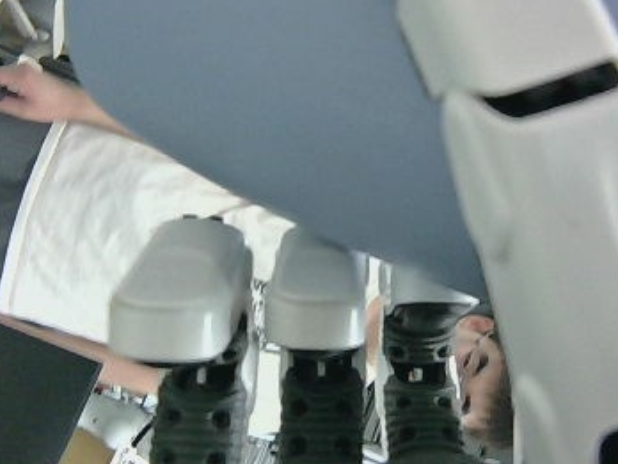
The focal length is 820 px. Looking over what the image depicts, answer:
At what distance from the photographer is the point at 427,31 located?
0.084 meters

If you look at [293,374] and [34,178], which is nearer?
[293,374]

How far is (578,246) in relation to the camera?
73mm

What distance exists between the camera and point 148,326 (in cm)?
14.3

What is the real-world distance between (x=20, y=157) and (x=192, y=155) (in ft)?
3.939

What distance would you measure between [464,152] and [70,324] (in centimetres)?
123.9

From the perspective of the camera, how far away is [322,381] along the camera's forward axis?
0.579ft

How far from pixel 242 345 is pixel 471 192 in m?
0.092

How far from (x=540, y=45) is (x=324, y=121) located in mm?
46

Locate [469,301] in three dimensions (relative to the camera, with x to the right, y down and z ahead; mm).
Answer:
(34, 15, 171)

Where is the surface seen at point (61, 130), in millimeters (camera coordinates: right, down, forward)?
(-376, -154, 1272)

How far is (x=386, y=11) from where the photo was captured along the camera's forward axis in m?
0.111

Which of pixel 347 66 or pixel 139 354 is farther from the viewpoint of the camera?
pixel 139 354

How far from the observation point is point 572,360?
0.073 meters

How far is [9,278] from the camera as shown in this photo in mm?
1246

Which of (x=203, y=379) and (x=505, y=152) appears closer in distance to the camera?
(x=505, y=152)

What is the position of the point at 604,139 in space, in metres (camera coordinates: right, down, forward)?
(0.027, -0.008, 0.074)

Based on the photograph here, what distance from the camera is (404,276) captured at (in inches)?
6.76

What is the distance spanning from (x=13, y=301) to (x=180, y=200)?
289mm

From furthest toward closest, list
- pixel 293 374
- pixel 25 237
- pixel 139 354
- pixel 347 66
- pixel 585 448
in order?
1. pixel 25 237
2. pixel 293 374
3. pixel 139 354
4. pixel 347 66
5. pixel 585 448

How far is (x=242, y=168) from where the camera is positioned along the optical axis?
0.131 metres

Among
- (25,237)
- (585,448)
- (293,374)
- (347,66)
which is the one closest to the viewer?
(585,448)
